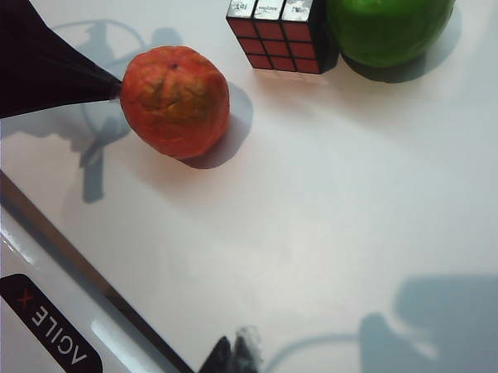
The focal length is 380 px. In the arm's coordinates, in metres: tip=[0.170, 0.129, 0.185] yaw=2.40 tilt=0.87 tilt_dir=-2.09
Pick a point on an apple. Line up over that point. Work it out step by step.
Apple: at (389, 28)
Spot straight below the gripper: (318, 325)
Error right in the image ≈ 0.051 m
Error up in the image ≈ 0.163 m
Image right, in the arm's axes = (cos(yaw), sin(yaw)) = (cos(2.40), sin(2.40)) = (-0.737, 0.675)
Image up, in the arm's axes = (-sin(yaw), cos(yaw)) = (-0.675, -0.737)
Move = error right × image right + error up × image up = 0.051 × (-0.737, 0.675) + 0.163 × (-0.675, -0.737) = (-0.148, -0.086) m
New position = tip + move = (0.170, 0.129) + (-0.148, -0.086) = (0.022, 0.043) m
Distance to move = √((-0.148)² + (-0.086)²) = 0.171 m
Lined up before moving (within 0.02 m)? 0.171 ≥ 0.02, so no
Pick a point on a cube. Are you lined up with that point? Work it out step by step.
Cube: at (281, 37)
Spot straight below the gripper: (318, 325)
Error right in the image ≈ -0.015 m
Error up in the image ≈ 0.183 m
Image right, in the arm's axes = (cos(yaw), sin(yaw)) = (cos(2.40), sin(2.40)) = (-0.737, 0.675)
Image up, in the arm's axes = (-sin(yaw), cos(yaw)) = (-0.675, -0.737)
Move = error right × image right + error up × image up = -0.015 × (-0.737, 0.675) + 0.183 × (-0.675, -0.737) = (-0.112, -0.145) m
New position = tip + move = (0.170, 0.129) + (-0.112, -0.145) = (0.058, -0.016) m
Distance to move = √((-0.112)² + (-0.145)²) = 0.183 m
Lined up (within 0.02 m)? 0.183 ≥ 0.02, so no
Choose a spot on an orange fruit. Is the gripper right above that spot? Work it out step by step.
Orange fruit: at (175, 99)
Spot straight below the gripper: (318, 325)
Error right in the image ≈ -0.076 m
Error up in the image ≈ 0.131 m
Image right, in the arm's axes = (cos(yaw), sin(yaw)) = (cos(2.40), sin(2.40)) = (-0.737, 0.675)
Image up, in the arm's axes = (-sin(yaw), cos(yaw)) = (-0.675, -0.737)
Move = error right × image right + error up × image up = -0.076 × (-0.737, 0.675) + 0.131 × (-0.675, -0.737) = (-0.032, -0.148) m
New position = tip + move = (0.170, 0.129) + (-0.032, -0.148) = (0.138, -0.019) m
Distance to move = √((-0.032)² + (-0.148)²) = 0.151 m
Lined up (within 0.02 m)? 0.151 ≥ 0.02, so no
